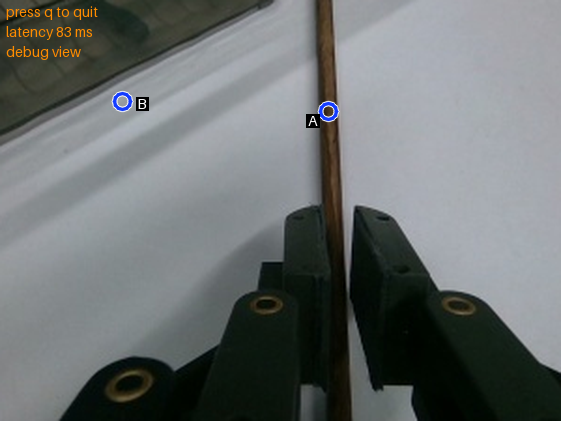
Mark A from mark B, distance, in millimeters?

69

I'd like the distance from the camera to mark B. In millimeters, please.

139

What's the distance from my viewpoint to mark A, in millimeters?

140

